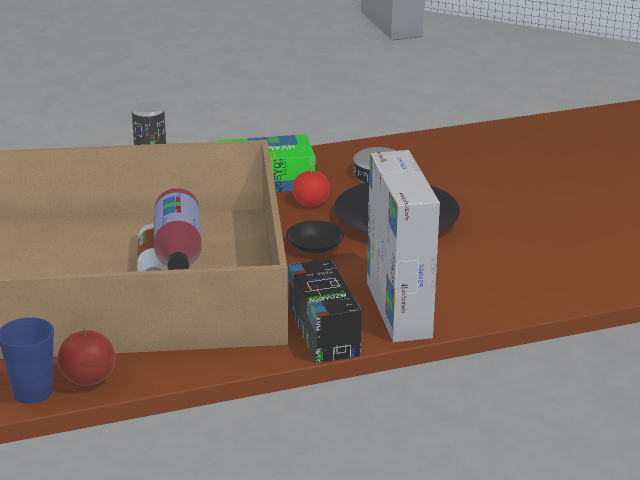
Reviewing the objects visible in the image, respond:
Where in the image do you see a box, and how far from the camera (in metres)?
(324, 310), 1.830 metres

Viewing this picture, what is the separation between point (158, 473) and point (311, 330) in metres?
0.93

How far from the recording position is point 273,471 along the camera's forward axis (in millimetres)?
2679

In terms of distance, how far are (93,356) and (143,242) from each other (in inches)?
12.29

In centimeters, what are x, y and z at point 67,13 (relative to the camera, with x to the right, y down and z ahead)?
(-88.8, -79.6, 490.8)

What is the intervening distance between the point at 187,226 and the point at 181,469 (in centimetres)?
85.6

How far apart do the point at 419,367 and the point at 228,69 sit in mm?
1756

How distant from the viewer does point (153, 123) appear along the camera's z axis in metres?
2.25

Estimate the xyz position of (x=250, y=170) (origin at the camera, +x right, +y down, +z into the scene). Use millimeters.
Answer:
(-109, -109, 2195)

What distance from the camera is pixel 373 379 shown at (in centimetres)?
295.0

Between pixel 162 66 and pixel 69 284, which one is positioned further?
pixel 162 66

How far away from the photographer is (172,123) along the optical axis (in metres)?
4.09

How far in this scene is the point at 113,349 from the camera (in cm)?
180.1

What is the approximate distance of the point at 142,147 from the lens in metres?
2.16

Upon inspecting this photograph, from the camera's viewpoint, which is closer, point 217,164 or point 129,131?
point 217,164

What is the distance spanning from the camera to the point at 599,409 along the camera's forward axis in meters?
2.86

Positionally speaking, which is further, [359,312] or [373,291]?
[373,291]

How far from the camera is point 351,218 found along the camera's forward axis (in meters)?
2.19
